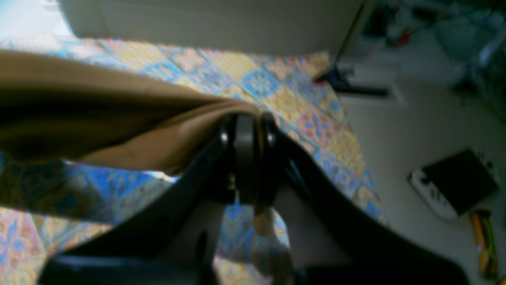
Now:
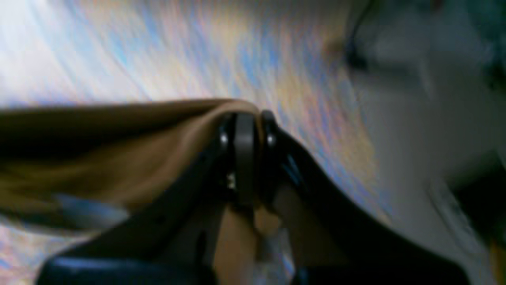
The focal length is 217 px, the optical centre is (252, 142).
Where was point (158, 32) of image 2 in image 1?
[172, 59]
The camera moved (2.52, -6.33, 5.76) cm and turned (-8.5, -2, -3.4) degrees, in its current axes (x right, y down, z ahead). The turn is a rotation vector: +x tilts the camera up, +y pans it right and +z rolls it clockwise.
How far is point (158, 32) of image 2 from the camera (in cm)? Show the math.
Same point in image 1: (172, 59)
Lens distortion: small
With the camera's turn undone = (172, 59) rotated by (8.5, 2, 3.4) degrees = (181, 16)
Parallax in x = 181 - 158 = 23 px
Pixels from centre = 181 - 252 = -71 px
Depth = (focal length * move right - pixels from centre * move ahead) / parallax = (217 * 2.52 - (-71) * 5.76) / 23 = (546.84 - (-408.96)) / 23 = 955.8 / 23 = 41.6 cm
